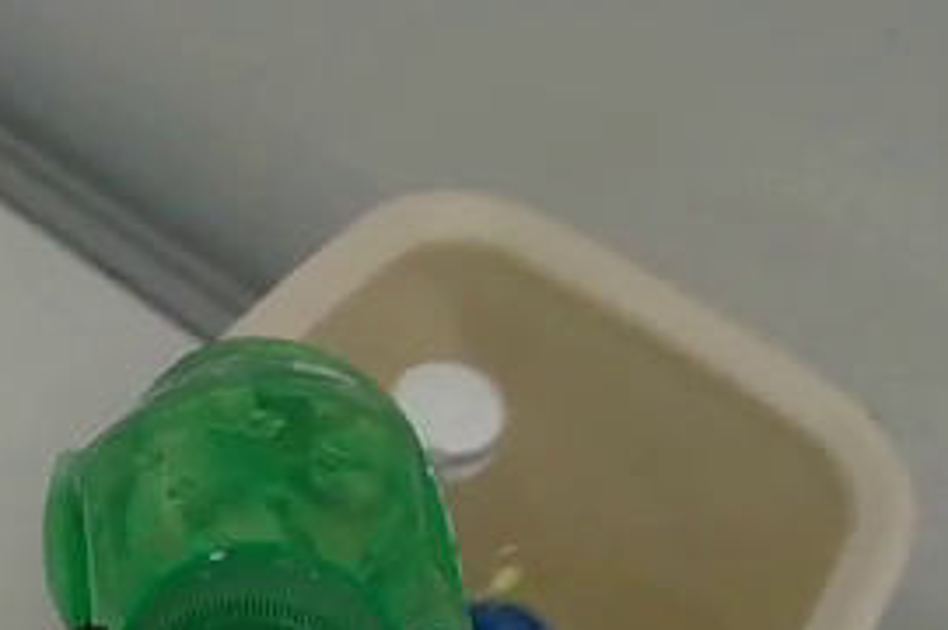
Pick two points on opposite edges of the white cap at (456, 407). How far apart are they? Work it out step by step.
Actual span: about 4.0 cm
Endpoints: (427, 360), (488, 459)
Span in pixels = sqrt((488 - 427)^2 + (459 - 360)^2) = 116 px
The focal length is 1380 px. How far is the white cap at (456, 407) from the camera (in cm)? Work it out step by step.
Depth = focal length * actual span / span in pixels = 1380 * 4.0 / 116 = 47.6 cm
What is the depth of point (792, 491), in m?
0.445
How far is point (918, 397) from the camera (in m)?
0.591
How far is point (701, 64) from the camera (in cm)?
56.2
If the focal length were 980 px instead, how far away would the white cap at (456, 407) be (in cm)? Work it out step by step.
Depth = focal length * actual span / span in pixels = 980 * 4.0 / 116 = 33.8 cm
